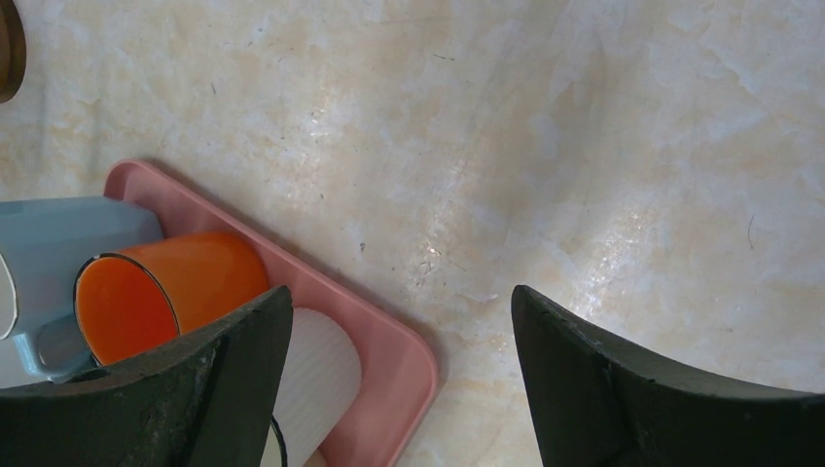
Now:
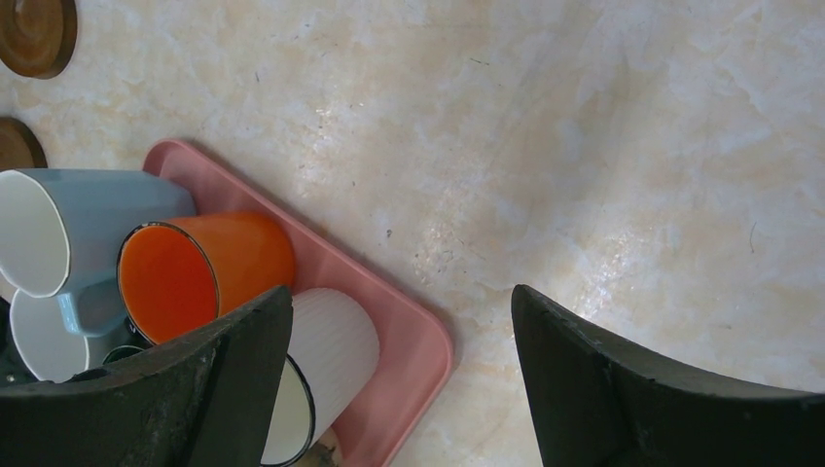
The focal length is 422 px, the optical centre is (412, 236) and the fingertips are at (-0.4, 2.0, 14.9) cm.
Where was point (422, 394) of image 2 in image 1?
[409, 414]
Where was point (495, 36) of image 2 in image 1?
[459, 28]
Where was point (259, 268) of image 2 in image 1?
[225, 293]
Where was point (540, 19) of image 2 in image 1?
[505, 7]
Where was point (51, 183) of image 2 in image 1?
out of view
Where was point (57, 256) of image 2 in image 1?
[4, 298]
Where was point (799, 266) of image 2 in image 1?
[803, 260]
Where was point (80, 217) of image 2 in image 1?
[34, 251]
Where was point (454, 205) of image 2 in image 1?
[428, 213]
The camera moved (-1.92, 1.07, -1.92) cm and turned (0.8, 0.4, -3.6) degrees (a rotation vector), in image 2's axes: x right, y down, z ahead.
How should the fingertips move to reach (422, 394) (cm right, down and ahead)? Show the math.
In image 1: (409, 414)
Lens distortion: small
With the camera's turn undone = (409, 414) rotated by (-0.8, -0.4, 3.6) degrees = (395, 420)
Parallax in x = 395 − 422 = -27 px
Pixels from centre = 395 − 412 = -17 px
Depth = (focal length × move right − pixels from centre × move ahead) ÷ parallax = (422 × (-1.92) − (-17) × (-1.92)) ÷ (-27) = (-810.24 − 32.64) ÷ (-27) = -842.88 ÷ (-27) = 31.2 cm
Right of the camera = (x − centre x) × depth ÷ focal length = (422 − 412) × 31.2 ÷ 422 = 0.7 cm
Down from the camera = (y − centre y) × depth ÷ focal length = (394 − 236) × 31.2 ÷ 422 = 11.7 cm
From the fingertips = (right, down, depth) − fingertips = (0.7, 11.7, 31.2) − (-0.4, 2.0, 14.9) = (1.1, 9.7, 16.3) cm
Would closing now pinch that exact spot? no
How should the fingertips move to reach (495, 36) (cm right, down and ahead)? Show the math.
In image 1: (459, 28)
Lens distortion: small
With the camera's turn undone = (459, 28) rotated by (-0.8, -0.4, 3.6) degrees = (468, 39)
Parallax in x = 468 − 495 = -27 px
Pixels from centre = 468 − 412 = 56 px
Depth = (focal length × move right − pixels from centre × move ahead) ÷ parallax = (422 × (-1.92) − 56 × (-1.92)) ÷ (-27) = (-810.24 − (-107.52)) ÷ (-27) = -702.72 ÷ (-27) = 26.0 cm
Right of the camera = (x − centre x) × depth ÷ focal length = (495 − 412) × 26.0 ÷ 422 = 5.1 cm
Down from the camera = (y − centre y) × depth ÷ focal length = (36 − 236) × 26.0 ÷ 422 = -12.3 cm
From the fingertips = (right, down, depth) − fingertips = (5.1, -12.3, 26.0) − (-0.4, 2.0, 14.9) = (5.5, -14.3, 11.1) cm
Would closing now pinch that exact spot? no
